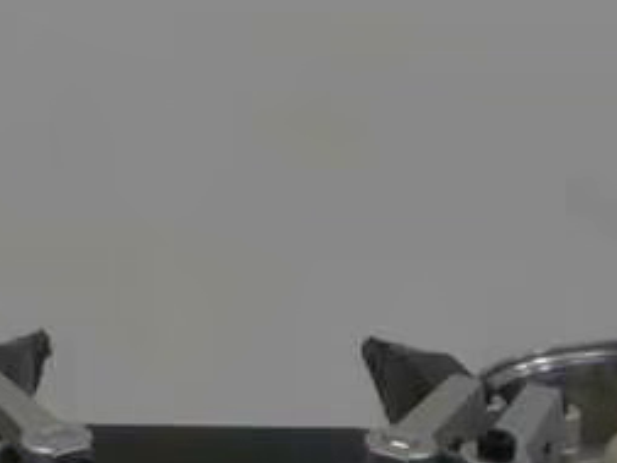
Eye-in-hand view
### Could you tell me how far apart point (263, 329) and point (478, 140) really are in cm? Round it. Don't use digits.
Twenty-three centimetres

### Need depth of point (532, 263) from the camera. (in cm) Round it. Don't use digits.
Seventy centimetres

### How far off is point (263, 329) from whoever took this picture in cm? Round it. Don't use digits.
Sixty-nine centimetres

### does point (478, 140) sit further than 40 centimetres away from the lens
Yes

### How far does the camera sit from point (490, 199) in cm? Round it. Don't use digits.
Sixty-nine centimetres

### Give me the range from the camera to point (392, 77). (in cm) Round it. Don't use digits.
Sixty-six centimetres

### Depth estimate for point (59, 101), please. (in cm) Round it. Don't use digits.
Sixty-four centimetres

